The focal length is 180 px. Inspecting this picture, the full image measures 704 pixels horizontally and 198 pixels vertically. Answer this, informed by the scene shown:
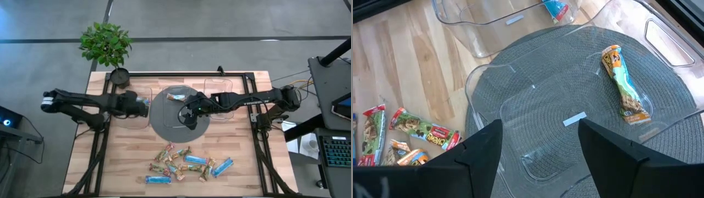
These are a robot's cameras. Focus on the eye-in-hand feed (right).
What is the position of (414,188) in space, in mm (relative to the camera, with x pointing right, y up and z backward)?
(-23, -18, -36)

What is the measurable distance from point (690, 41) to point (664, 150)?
0.21m

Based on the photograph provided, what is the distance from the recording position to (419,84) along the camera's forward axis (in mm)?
346

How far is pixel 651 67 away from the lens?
307mm

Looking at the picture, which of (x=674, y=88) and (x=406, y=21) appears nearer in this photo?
(x=674, y=88)

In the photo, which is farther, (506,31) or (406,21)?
(406,21)

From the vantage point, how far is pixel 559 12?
13.65 inches

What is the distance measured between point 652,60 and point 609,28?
98mm

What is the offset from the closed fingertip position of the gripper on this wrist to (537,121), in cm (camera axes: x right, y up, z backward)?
(0.6, -1.8, -18.7)

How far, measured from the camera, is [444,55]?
1.192 ft

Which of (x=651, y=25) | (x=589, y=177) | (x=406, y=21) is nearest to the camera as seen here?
(x=589, y=177)

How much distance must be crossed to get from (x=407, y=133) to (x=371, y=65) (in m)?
0.19

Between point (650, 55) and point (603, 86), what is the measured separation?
107 millimetres

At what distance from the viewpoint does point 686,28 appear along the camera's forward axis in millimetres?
325

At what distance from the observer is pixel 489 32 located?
30.2cm

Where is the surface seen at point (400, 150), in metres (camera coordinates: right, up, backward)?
(-0.208, -0.084, -0.289)

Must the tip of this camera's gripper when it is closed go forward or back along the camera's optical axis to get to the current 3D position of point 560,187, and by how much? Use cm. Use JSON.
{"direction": "forward", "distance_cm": 15.1}

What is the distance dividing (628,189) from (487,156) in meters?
0.06

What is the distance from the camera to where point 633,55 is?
32.0 centimetres

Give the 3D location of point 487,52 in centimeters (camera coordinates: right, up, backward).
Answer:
(-8.0, 9.4, -35.4)

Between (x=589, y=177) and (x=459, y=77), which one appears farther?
(x=459, y=77)

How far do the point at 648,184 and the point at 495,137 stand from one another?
0.06 m

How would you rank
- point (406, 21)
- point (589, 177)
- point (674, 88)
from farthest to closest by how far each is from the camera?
1. point (406, 21)
2. point (674, 88)
3. point (589, 177)

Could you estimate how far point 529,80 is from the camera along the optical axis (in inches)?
12.70

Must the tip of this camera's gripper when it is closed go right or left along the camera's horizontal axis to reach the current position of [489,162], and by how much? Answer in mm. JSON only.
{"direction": "left", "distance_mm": 28}

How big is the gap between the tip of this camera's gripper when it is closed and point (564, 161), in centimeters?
18.5

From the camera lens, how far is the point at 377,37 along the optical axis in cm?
39.9
